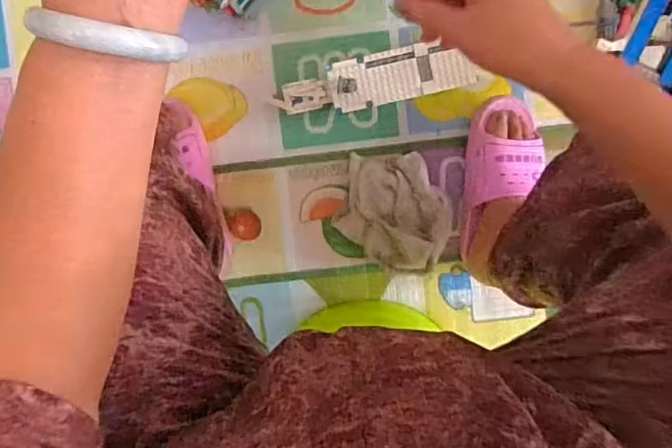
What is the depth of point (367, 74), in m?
0.704
